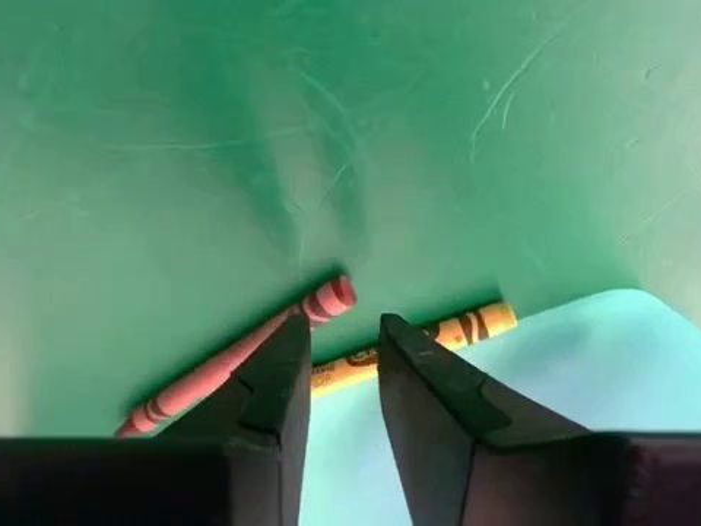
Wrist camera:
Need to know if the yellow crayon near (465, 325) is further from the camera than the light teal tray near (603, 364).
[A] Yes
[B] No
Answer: [B] No
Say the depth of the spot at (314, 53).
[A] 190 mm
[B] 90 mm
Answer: [B] 90 mm
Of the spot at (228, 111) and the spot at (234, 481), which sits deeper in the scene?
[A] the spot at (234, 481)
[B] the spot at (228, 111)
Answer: [B] the spot at (228, 111)
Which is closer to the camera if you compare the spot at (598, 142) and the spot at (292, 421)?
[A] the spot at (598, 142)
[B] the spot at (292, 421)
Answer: [B] the spot at (292, 421)
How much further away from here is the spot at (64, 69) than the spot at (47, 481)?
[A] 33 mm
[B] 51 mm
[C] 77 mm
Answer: [B] 51 mm
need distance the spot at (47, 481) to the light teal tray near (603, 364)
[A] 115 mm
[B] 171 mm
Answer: [B] 171 mm
